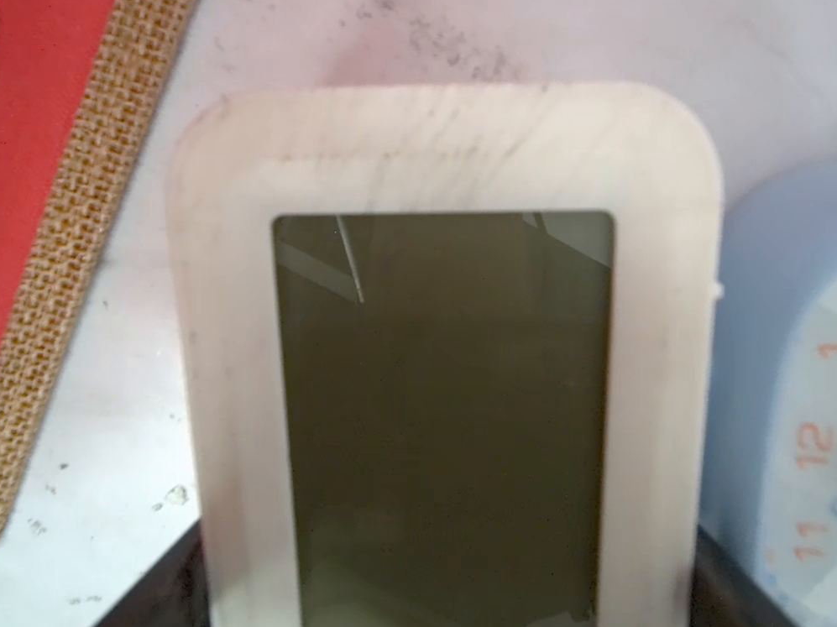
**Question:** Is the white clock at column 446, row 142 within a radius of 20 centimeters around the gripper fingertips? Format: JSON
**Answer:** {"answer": true}

